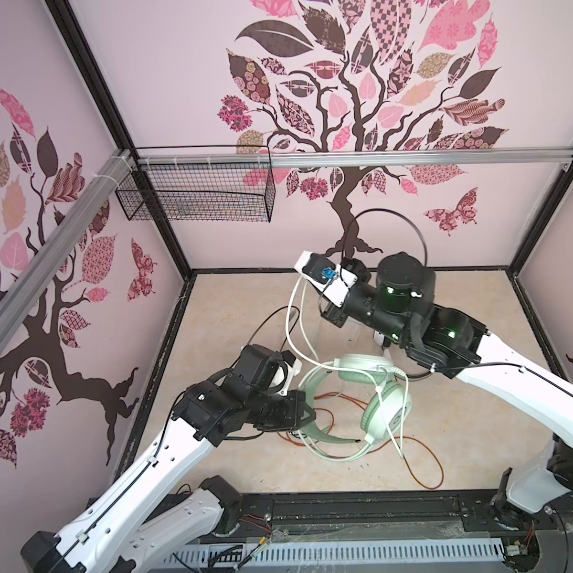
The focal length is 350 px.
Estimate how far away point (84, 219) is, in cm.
72.4
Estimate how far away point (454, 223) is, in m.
1.16
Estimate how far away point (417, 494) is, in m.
0.79
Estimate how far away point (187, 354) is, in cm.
102.8
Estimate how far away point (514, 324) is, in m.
1.09
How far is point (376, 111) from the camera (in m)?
0.87
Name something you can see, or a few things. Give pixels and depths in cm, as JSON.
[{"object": "black wire basket", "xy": [191, 184], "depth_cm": 96.2}, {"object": "white slotted cable duct", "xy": [334, 552], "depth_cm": 71.8}]
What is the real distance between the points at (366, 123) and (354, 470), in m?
0.86
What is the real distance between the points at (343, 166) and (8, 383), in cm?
87.8
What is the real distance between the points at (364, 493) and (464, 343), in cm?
52.6
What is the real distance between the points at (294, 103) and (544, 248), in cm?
89.5
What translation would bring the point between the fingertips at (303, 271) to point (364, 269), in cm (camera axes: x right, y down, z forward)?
9.8, 0.1, -4.9
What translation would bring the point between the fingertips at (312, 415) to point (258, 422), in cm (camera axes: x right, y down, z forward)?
-8.3, -3.0, -12.6
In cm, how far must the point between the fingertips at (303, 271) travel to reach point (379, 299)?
18.1
